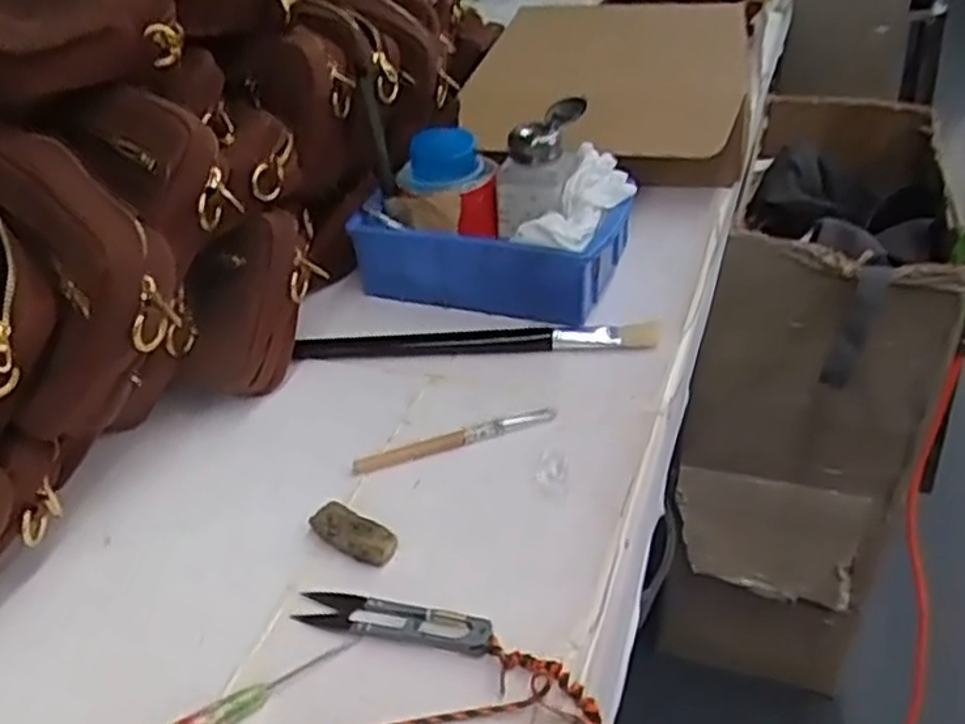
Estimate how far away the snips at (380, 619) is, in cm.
42.8
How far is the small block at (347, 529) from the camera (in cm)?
47.6
